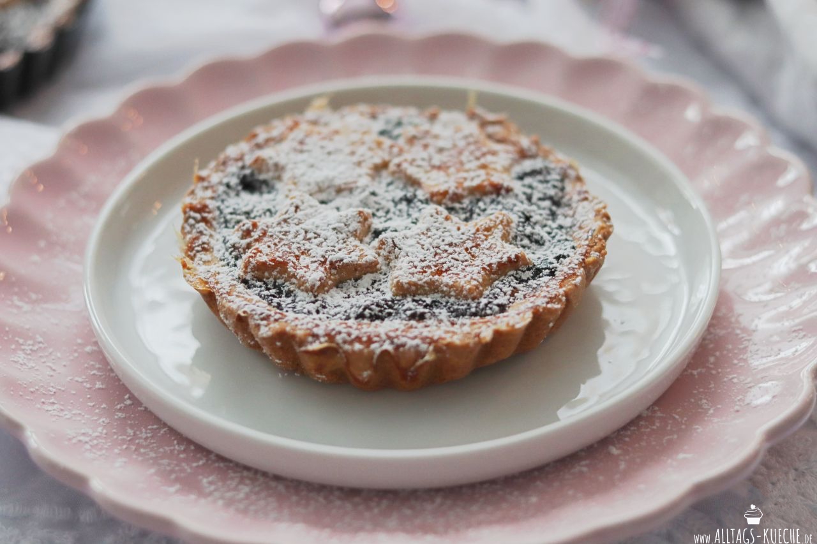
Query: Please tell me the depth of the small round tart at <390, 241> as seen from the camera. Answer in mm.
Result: 323 millimetres
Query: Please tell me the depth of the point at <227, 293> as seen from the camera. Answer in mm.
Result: 314 millimetres
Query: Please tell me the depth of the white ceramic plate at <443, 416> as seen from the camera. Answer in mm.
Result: 306 millimetres
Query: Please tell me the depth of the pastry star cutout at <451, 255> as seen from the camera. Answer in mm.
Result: 320 millimetres
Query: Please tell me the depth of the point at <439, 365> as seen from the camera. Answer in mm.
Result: 301 millimetres
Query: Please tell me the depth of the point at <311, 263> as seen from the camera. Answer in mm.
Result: 319 millimetres
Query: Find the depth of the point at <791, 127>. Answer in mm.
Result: 444 millimetres
